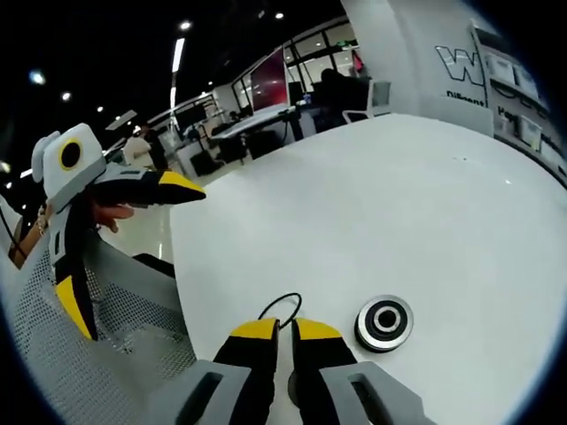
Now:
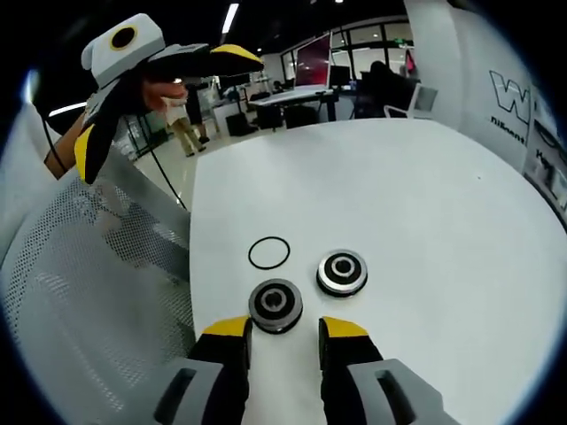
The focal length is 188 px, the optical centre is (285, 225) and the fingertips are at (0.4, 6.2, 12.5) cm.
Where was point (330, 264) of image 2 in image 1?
[372, 318]
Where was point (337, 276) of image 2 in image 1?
[381, 332]
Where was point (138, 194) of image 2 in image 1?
[112, 272]
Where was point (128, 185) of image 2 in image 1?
[98, 264]
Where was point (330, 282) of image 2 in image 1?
[374, 340]
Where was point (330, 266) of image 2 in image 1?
[371, 321]
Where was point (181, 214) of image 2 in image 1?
[165, 283]
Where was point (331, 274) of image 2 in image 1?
[374, 330]
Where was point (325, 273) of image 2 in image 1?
[366, 329]
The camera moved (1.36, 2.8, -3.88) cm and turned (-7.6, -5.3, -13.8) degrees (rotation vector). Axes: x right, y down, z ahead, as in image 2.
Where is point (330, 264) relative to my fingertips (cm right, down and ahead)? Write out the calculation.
Same point in image 1: (372, 318)
Lens distortion: too large to triangulate
Estimated depth: about 15.4 cm
Right of the camera: about 3.8 cm
Down from the camera: about 3.3 cm
From the fingertips = (right, down, depth) - fingertips = (3.8, 3.3, 15.4) - (0.4, 6.2, 12.5) = (3.4, -2.9, 2.9) cm
Between the fingers? no
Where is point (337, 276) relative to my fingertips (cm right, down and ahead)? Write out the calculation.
Same point in image 1: (381, 332)
Lens distortion: too large to triangulate
Estimated depth: about 14.3 cm
Right of the camera: about 4.1 cm
Down from the camera: about 4.1 cm
From the fingertips = (right, down, depth) - fingertips = (4.1, 4.1, 14.3) - (0.4, 6.2, 12.5) = (3.7, -2.1, 1.8) cm
Between the fingers? no
